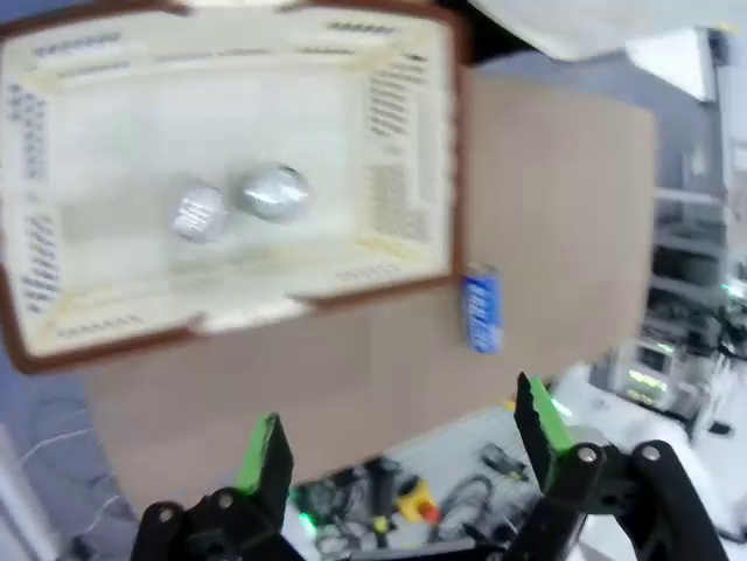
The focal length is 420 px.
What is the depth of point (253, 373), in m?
0.524
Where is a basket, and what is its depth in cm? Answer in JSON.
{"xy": [128, 99], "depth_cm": 37.7}
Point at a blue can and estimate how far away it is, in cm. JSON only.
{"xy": [481, 286], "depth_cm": 61.3}
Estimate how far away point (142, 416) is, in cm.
46.2
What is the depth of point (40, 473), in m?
1.150
